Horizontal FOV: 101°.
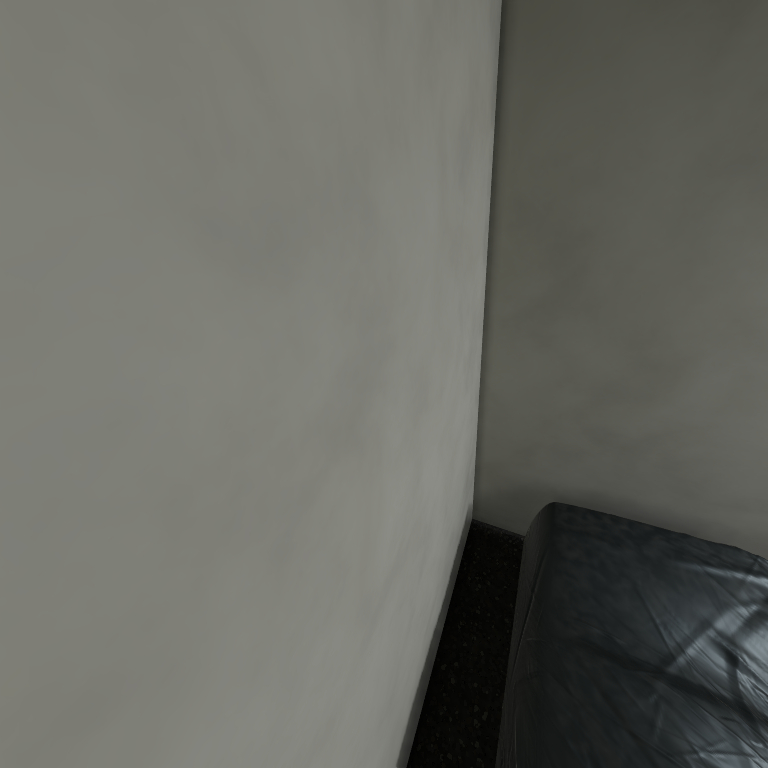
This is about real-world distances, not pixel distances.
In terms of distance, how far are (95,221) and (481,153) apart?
960 mm

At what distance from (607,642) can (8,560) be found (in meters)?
1.56

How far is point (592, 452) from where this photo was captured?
4.748 feet

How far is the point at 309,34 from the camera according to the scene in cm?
26.8

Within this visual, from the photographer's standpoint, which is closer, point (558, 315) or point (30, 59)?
point (30, 59)

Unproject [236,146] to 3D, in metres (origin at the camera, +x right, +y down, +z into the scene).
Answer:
(-0.106, -0.171, 0.225)

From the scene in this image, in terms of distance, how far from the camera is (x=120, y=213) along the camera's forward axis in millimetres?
172

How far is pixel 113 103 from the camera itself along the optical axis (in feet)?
0.53

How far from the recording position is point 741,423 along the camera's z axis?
3.645 feet

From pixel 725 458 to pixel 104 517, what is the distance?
1810 mm

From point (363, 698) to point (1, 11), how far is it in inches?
39.65

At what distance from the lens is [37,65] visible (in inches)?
5.43

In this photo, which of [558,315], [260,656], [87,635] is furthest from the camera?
[558,315]

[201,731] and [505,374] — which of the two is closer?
[201,731]

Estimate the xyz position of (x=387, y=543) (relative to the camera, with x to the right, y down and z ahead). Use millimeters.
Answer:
(7, 336, 660)

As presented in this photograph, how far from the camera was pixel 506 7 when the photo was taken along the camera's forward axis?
0.79 meters

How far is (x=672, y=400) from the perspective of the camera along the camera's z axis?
1.17 metres

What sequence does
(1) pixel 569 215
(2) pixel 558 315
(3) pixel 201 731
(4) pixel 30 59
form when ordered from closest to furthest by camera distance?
(4) pixel 30 59, (3) pixel 201 731, (1) pixel 569 215, (2) pixel 558 315

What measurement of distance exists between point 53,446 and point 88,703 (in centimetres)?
17.2

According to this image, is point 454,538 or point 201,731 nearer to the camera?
point 201,731

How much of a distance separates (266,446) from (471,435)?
1.35 m

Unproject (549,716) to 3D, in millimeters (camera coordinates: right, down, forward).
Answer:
(513, 1030, 970)

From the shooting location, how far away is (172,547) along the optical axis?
0.23 m
